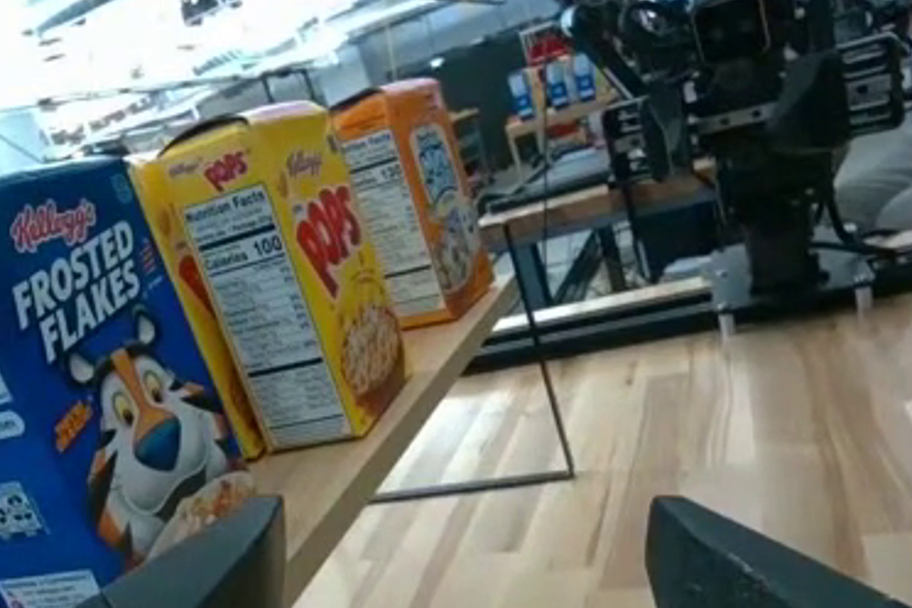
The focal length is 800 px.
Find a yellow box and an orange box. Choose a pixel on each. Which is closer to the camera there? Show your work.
Yellow box: pixel (256, 165), depth ≈ 27.1 cm
Orange box: pixel (391, 118), depth ≈ 39.8 cm
Compare the depths: 27.1 < 39.8
Closer: yellow box
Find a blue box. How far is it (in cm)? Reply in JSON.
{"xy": [3, 295], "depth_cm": 17.6}
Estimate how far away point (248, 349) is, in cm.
29.9
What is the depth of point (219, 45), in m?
4.317
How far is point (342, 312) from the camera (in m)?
0.306
